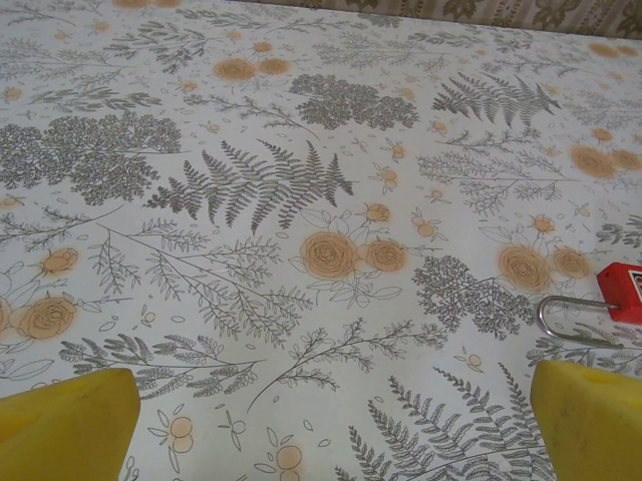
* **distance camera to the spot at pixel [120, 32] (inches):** 16.2
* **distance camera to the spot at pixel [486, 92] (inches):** 16.9
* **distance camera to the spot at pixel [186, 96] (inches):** 14.2
